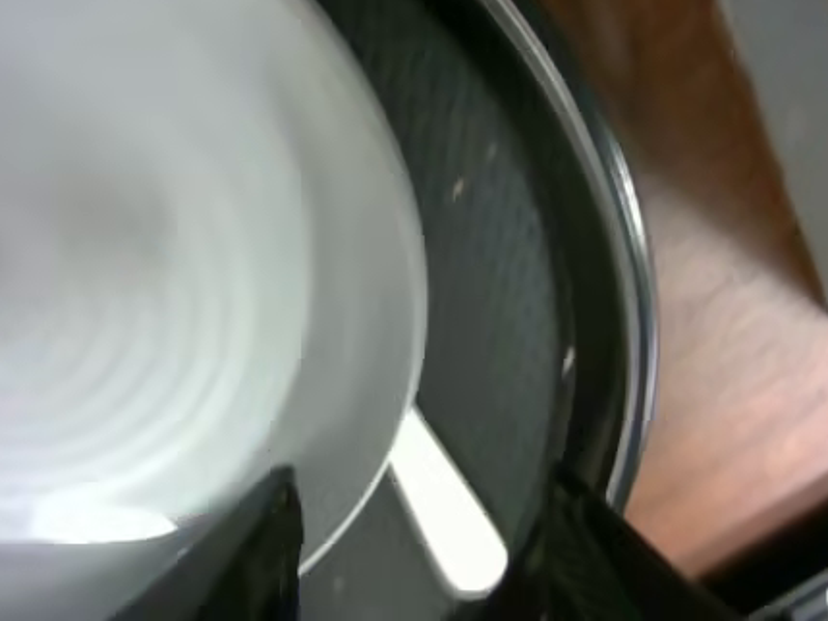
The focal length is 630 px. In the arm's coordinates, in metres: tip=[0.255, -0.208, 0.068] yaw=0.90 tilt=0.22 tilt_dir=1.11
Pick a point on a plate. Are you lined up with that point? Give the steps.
Plate: pixel (58, 257)
Spot straight below the gripper: (367, 310)
Gap right in the picture: about -0.068 m
Gap up in the picture: about 0.016 m
Picture right, in the arm's axes = (cos(yaw), sin(yaw)) = (cos(0.90), sin(0.90)) = (0.622, 0.783)
Picture up, in the arm's axes = (-sin(yaw), cos(yaw)) = (-0.783, 0.622)
Move = gap right * picture right + gap up * picture up = -0.068 * (0.622, 0.783) + 0.016 * (-0.783, 0.622) = (-0.055, -0.043) m
New position = tip + move = (0.255, -0.208) + (-0.055, -0.043) = (0.200, -0.251) m
Distance to move = sqrt((-0.055)^2 + (-0.043)^2) = 0.070 m
Lined up (within 0.02 m)? 0.070 >= 0.02, so no
